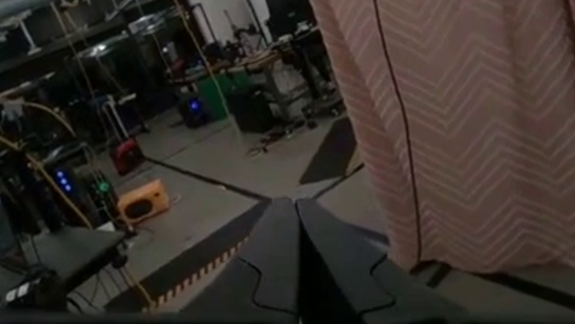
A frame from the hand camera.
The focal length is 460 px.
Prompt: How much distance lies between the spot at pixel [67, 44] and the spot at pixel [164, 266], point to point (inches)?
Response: 140.9 inches.

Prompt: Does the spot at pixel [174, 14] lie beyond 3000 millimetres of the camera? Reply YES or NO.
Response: YES.

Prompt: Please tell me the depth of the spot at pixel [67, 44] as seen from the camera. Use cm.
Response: 539.9 centimetres.

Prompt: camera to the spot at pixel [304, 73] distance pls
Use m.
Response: 4.917 metres.

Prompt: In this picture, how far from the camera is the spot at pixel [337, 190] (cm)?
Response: 327.6 centimetres.

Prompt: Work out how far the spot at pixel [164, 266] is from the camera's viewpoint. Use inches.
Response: 125.9 inches.

